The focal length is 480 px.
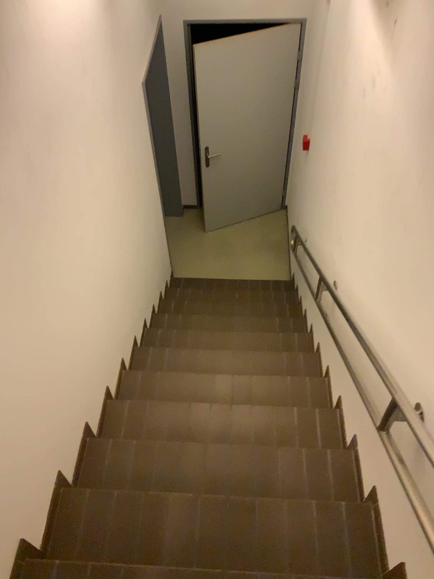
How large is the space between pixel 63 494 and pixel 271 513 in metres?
0.79

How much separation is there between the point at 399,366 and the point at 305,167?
2.89m

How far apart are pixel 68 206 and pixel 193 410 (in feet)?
4.06

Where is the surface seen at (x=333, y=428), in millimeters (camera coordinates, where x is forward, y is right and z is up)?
(2392, 571, -683)

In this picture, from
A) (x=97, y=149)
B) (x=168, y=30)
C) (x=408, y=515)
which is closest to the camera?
(x=408, y=515)

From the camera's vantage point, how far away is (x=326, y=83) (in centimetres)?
299

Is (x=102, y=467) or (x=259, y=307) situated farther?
(x=259, y=307)

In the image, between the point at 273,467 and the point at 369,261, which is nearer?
the point at 369,261

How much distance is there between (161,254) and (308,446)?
7.98 ft

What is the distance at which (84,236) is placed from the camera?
6.84ft

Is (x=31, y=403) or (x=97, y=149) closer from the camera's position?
(x=31, y=403)

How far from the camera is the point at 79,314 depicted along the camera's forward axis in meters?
2.04

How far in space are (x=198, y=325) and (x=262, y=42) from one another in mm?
2346

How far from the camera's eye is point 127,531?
1743mm

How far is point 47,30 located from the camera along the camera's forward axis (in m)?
1.66

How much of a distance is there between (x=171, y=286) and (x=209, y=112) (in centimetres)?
158

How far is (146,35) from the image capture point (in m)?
3.42

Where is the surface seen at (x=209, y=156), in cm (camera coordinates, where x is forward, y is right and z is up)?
(454, -7, 125)

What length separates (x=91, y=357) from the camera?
7.31 ft

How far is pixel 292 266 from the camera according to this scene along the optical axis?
4640 millimetres

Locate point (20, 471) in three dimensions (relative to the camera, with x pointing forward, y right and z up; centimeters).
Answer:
(150, -61, -56)

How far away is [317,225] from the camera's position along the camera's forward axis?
336 centimetres

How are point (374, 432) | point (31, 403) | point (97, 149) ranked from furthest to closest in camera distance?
1. point (97, 149)
2. point (374, 432)
3. point (31, 403)
